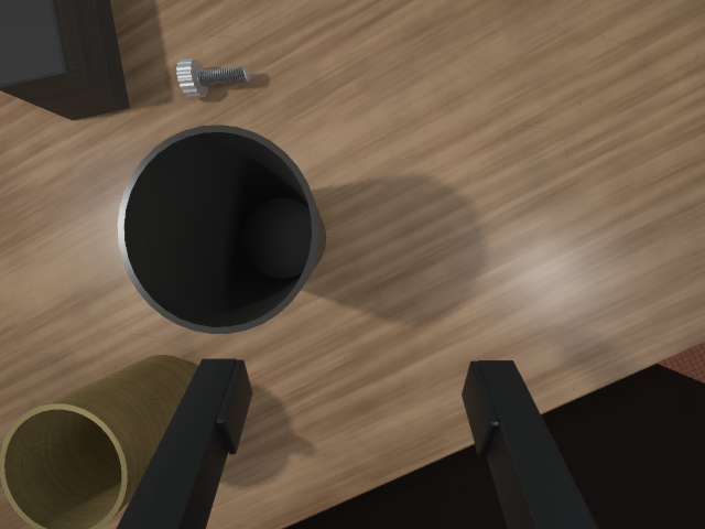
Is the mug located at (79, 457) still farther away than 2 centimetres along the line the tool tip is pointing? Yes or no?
Yes.

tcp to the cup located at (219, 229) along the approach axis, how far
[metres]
Estimated 0.139 metres.

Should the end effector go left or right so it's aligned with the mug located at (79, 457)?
Going by the photo, left.

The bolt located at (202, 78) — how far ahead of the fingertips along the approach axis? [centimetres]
Approximately 21.1 centimetres.

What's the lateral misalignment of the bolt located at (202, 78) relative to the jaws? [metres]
My estimate is 0.106 metres left.

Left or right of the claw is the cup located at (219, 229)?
Left, judging by the image.

